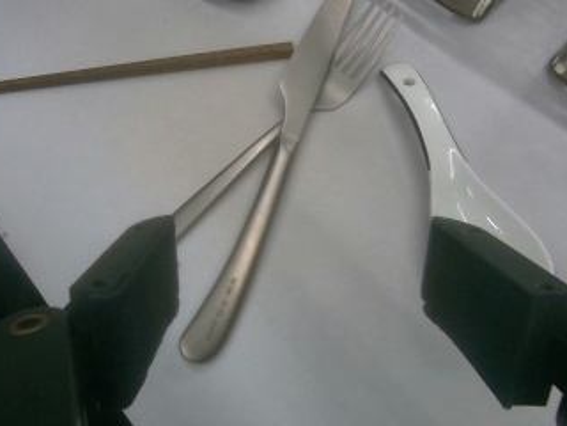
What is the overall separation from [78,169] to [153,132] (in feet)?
0.142

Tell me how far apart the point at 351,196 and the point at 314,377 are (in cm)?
8.5

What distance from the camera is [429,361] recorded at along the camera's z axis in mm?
166

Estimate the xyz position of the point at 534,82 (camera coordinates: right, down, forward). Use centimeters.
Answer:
(13.3, -6.9, 20.9)

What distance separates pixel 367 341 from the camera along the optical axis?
0.169 m

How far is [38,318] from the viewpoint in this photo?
0.063 meters

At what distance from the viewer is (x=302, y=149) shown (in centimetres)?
19.8

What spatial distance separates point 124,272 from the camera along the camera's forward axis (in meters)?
0.071

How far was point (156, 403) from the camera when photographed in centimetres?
16.1

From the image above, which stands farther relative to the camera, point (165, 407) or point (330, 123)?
point (330, 123)

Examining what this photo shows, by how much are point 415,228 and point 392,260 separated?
0.76 inches

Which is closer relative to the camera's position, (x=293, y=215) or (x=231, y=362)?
(x=231, y=362)

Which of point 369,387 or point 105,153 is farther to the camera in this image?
point 105,153

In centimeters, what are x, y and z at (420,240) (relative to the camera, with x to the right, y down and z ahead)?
(6.4, 1.3, 18.3)

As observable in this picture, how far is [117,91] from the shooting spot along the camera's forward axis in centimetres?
21.2

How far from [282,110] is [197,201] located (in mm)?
67

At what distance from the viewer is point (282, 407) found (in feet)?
0.527

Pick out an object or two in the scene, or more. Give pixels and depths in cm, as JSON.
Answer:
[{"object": "fork", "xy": [355, 54], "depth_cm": 21.2}, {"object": "white ceramic spoon", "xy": [465, 187], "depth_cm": 17.9}, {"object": "knife", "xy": [280, 160], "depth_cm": 19.0}]
